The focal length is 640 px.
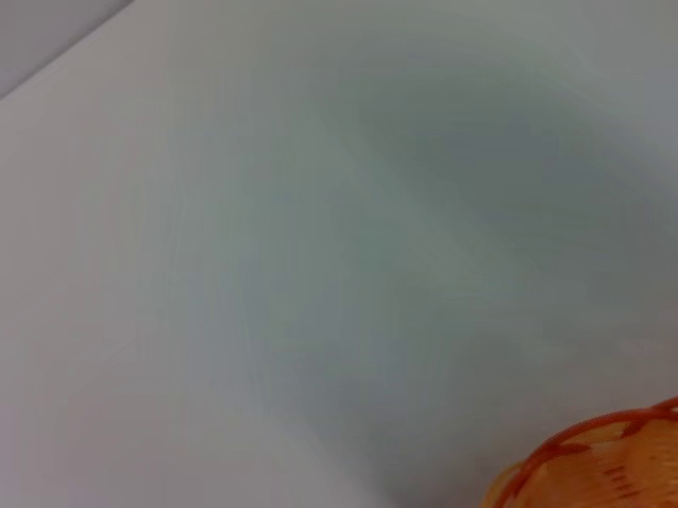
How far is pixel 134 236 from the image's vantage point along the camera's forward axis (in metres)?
0.26

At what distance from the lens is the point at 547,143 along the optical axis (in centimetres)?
26.9

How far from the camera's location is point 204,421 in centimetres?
22.9

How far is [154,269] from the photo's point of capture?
25.4 centimetres

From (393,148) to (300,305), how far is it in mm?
79

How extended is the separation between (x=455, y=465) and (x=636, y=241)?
0.364ft

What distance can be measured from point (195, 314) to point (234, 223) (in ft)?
0.13

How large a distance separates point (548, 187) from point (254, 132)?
12.4 cm

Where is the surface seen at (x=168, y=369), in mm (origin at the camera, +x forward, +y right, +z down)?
(237, -60, 41)

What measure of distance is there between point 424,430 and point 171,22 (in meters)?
0.22

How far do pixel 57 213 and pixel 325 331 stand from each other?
12.3 centimetres

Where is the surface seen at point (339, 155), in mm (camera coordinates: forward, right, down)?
(272, 3, -43)

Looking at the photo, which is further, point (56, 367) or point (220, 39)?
point (220, 39)

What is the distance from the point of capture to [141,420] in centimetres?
23.0

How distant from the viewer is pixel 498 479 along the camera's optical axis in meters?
0.21

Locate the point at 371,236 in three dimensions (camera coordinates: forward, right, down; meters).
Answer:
(0.255, 0.016, -0.008)

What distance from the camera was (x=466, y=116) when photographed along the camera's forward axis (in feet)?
0.91

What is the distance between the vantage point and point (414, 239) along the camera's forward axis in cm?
25.4

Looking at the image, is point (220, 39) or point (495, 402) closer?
point (495, 402)

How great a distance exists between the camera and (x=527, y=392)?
22.8cm

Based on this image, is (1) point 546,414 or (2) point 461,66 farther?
(2) point 461,66
